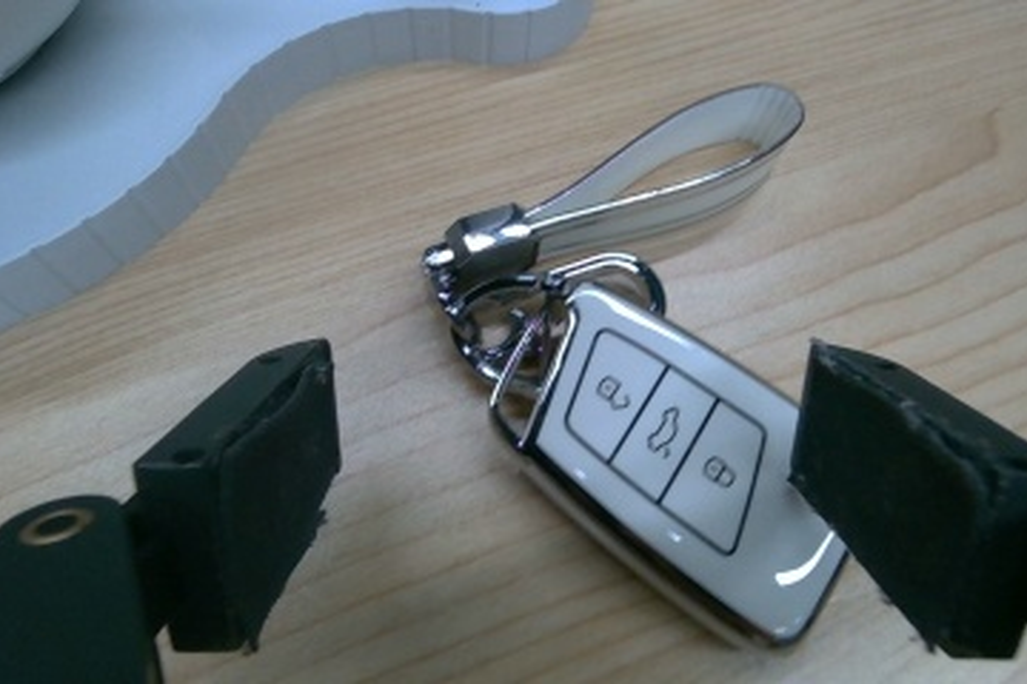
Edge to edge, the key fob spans 1.5 inches.
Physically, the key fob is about 2.1 inches in length.
